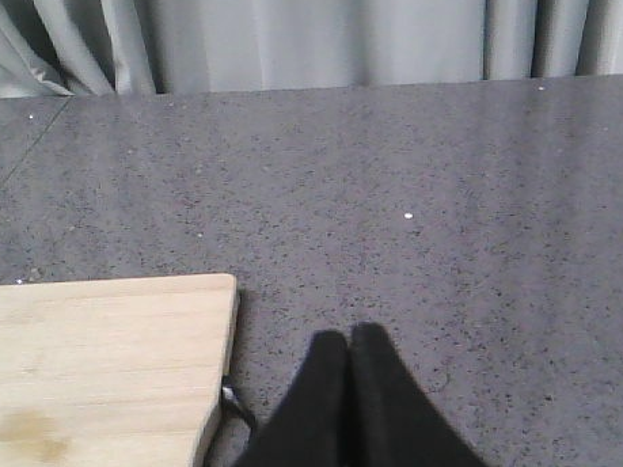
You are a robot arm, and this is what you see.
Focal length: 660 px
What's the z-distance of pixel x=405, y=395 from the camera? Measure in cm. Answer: 8.9 cm
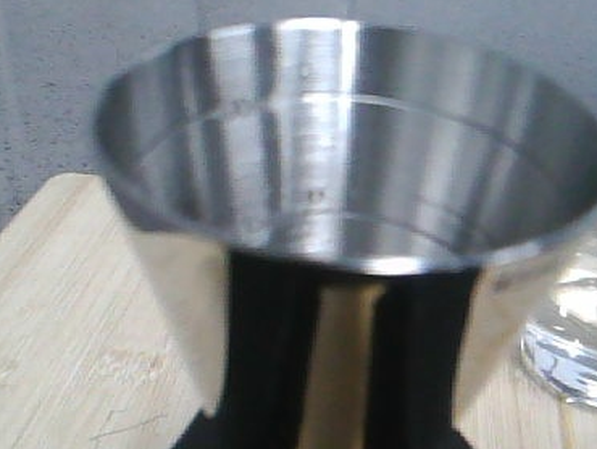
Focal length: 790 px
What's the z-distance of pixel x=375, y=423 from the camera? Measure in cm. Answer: 7.0 cm
